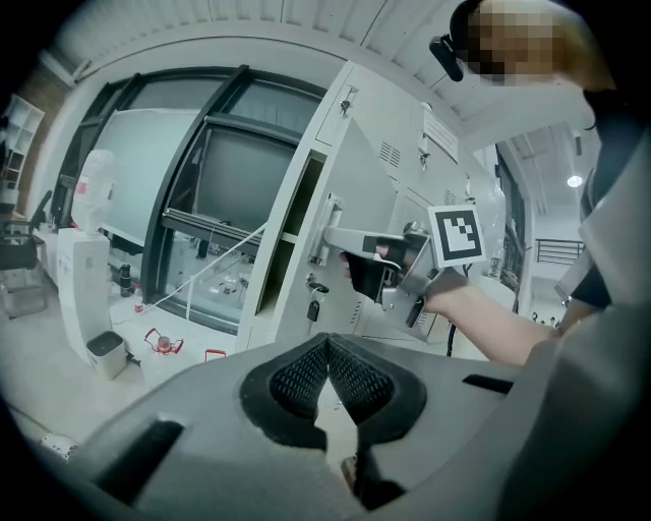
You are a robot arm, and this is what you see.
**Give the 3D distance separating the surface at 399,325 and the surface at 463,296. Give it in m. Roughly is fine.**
about 0.08 m

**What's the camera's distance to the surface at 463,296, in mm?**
about 143 mm

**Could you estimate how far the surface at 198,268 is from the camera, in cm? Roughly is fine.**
about 108 cm

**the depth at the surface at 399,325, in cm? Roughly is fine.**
about 16 cm

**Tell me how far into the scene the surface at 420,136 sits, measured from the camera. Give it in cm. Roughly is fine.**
about 41 cm

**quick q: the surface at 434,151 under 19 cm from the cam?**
nope

